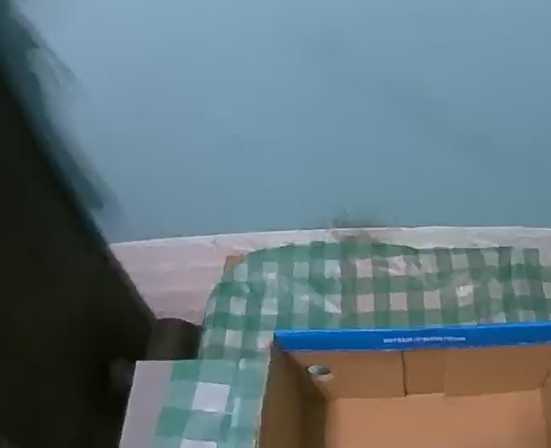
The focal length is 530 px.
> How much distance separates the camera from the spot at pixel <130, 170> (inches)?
37.9 inches
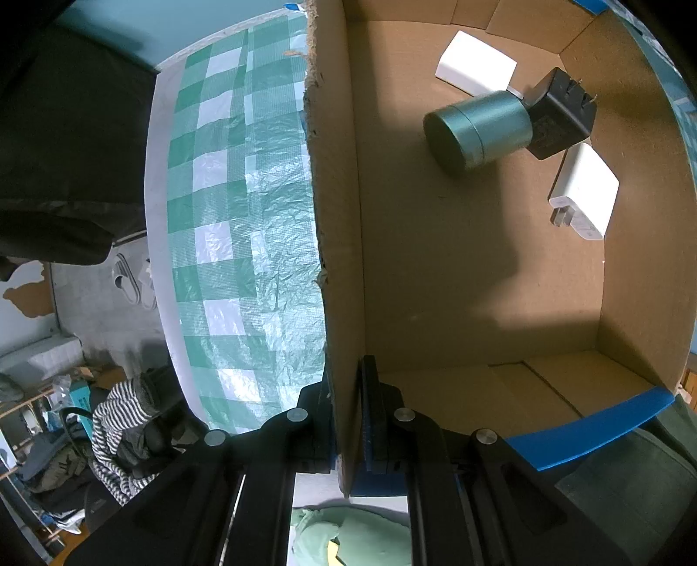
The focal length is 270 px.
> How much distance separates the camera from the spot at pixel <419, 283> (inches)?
6.8 inches
